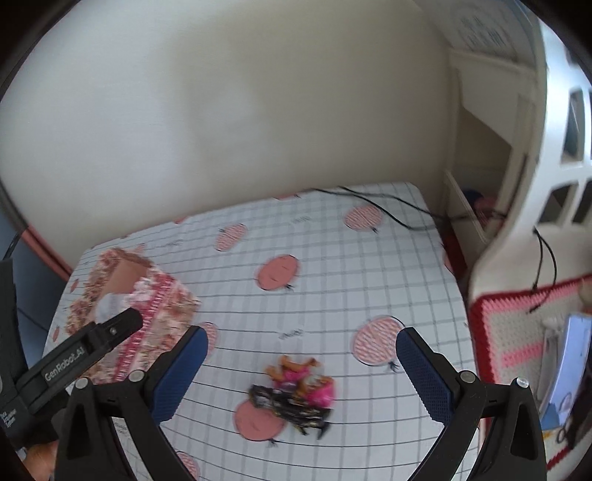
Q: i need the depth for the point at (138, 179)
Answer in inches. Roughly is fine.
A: 20 inches
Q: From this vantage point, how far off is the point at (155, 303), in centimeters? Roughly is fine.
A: 27 centimeters
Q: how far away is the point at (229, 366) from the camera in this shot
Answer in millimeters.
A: 282 millimeters
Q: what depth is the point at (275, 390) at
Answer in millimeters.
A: 221 millimeters
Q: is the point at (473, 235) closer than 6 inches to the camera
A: no
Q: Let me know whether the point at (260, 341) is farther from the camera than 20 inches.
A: no
